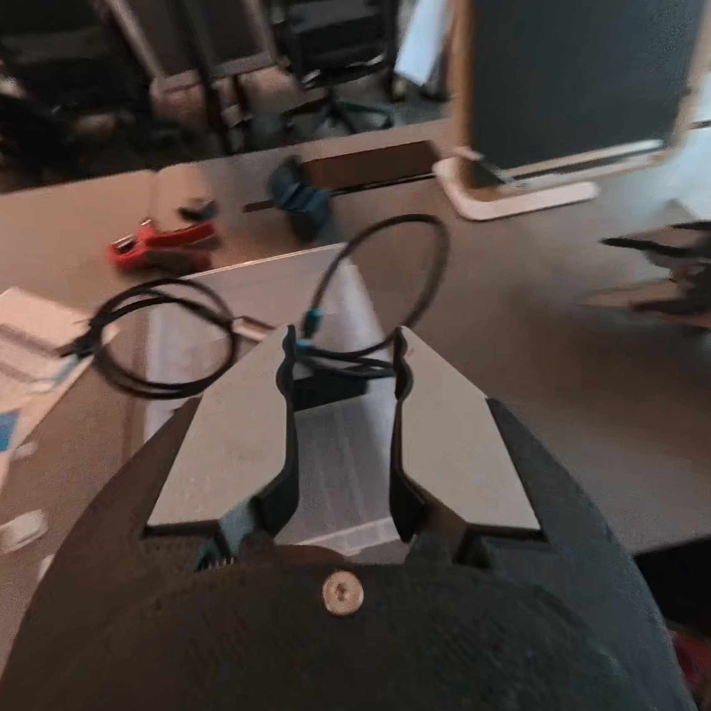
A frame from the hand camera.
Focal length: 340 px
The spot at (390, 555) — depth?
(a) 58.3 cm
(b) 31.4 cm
b
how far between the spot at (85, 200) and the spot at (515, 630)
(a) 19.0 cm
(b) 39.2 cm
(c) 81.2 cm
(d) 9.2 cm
c
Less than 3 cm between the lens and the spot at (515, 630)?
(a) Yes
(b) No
b
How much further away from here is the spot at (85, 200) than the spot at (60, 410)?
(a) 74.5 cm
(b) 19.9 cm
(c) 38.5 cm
b
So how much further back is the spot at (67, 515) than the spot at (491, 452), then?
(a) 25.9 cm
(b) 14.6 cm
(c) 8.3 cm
a
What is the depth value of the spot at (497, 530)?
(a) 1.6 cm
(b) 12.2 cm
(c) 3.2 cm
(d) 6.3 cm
d
